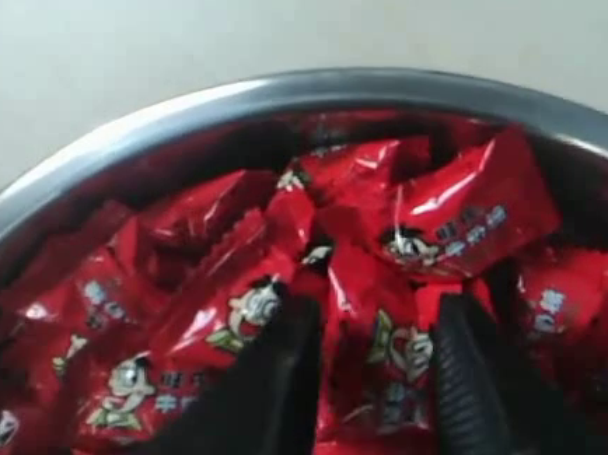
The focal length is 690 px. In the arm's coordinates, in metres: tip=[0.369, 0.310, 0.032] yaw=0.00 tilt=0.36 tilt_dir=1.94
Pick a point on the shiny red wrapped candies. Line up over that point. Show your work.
Shiny red wrapped candies: pixel (397, 352)
Going straight down, the gripper lands at: (385, 325)
Gap right in the picture: about 0.002 m
Gap up in the picture: about -0.004 m
Picture right, in the arm's axes = (cos(yaw), sin(yaw)) = (cos(0.00), sin(0.00)) = (1.000, 0.000)
Picture up, in the arm's axes = (-sin(yaw), cos(yaw)) = (0.000, 1.000)
Move = gap right * picture right + gap up * picture up = 0.002 * (1.000, 0.000) + (-0.004) * (0.000, 1.000) = (0.002, -0.004) m
Goal = tip + move = (0.369, 0.310) + (0.002, -0.004) = (0.371, 0.306) m
Length of the move = sqrt(0.002^2 + (-0.004)^2) = 0.004 m
Lined up already (within 0.02 m)? 0.004 < 0.02, so yes
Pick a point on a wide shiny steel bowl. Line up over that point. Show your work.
Wide shiny steel bowl: pixel (356, 87)
Going straight down, the gripper lands at: (385, 325)
Gap right in the picture: about -0.007 m
Gap up in the picture: about 0.046 m
Picture right, in the arm's axes = (cos(yaw), sin(yaw)) = (cos(0.00), sin(0.00)) = (1.000, 0.000)
Picture up, in the arm's axes = (-sin(yaw), cos(yaw)) = (0.000, 1.000)
Move = gap right * picture right + gap up * picture up = -0.007 * (1.000, 0.000) + 0.046 * (0.000, 1.000) = (-0.007, 0.046) m
Goal = tip + move = (0.369, 0.310) + (-0.007, 0.046) = (0.362, 0.356) m
Length of the move = sqrt((-0.007)^2 + 0.046^2) = 0.047 m
Lined up already (within 0.02 m)? 0.047 >= 0.02, so no
